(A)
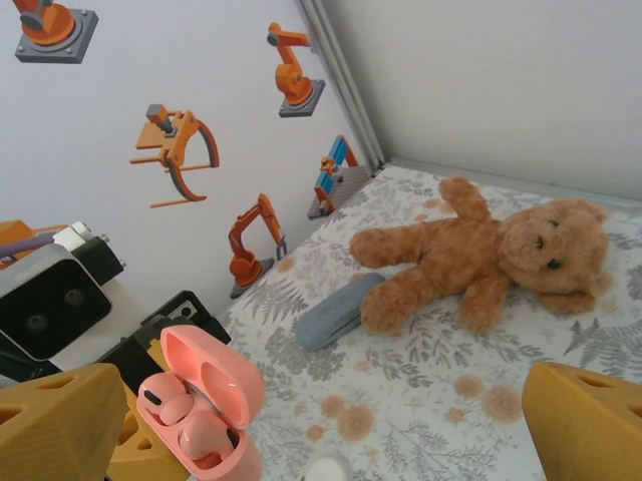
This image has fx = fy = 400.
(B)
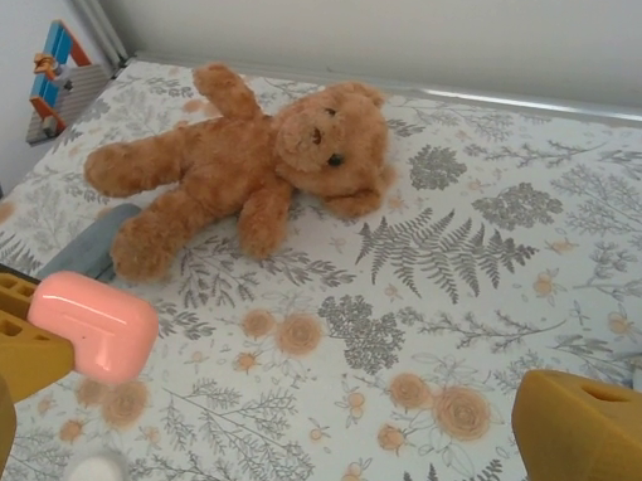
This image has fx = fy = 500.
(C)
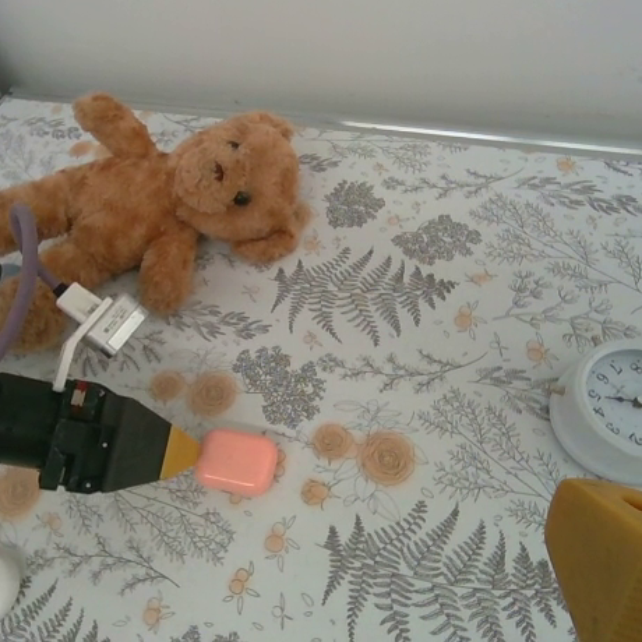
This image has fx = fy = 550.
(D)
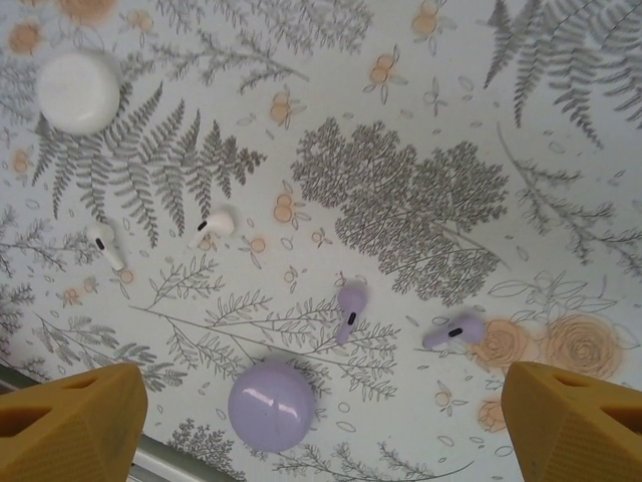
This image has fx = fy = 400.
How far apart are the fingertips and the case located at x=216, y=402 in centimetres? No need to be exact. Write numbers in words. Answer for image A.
seven centimetres
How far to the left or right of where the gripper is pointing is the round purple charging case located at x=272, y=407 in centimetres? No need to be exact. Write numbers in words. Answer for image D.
left: three centimetres
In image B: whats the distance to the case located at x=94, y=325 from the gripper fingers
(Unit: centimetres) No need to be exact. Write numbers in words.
fifteen centimetres
